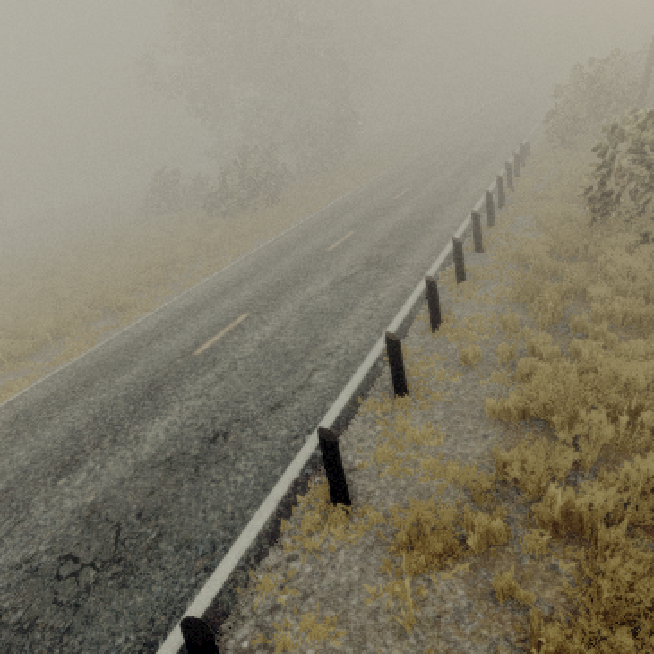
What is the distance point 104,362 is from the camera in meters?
11.9

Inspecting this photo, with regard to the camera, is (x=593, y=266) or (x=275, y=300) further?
(x=275, y=300)

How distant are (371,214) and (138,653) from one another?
18.6 meters

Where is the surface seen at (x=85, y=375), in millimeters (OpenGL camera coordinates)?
(-5053, -1023, -11408)

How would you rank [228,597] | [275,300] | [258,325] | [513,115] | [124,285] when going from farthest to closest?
[513,115] > [124,285] > [275,300] > [258,325] > [228,597]

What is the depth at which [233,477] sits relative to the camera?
6950 mm

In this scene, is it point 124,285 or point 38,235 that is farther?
point 38,235

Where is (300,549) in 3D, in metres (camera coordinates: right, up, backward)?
(-0.30, -2.32, -5.82)

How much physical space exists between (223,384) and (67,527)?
3685mm

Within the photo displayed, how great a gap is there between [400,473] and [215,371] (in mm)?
4491

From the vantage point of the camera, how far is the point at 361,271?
1464cm

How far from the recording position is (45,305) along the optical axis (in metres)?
17.7

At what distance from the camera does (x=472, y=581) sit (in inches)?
202

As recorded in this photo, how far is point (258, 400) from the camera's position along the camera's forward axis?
881 cm

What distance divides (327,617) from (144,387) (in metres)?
6.32

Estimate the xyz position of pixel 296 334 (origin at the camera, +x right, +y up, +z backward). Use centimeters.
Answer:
(-65, -17, -1124)

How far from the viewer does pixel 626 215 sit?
1443 cm

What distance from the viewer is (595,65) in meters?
26.0

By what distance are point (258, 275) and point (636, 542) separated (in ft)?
41.0

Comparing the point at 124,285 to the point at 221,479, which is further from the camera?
the point at 124,285

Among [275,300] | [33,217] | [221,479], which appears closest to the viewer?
[221,479]
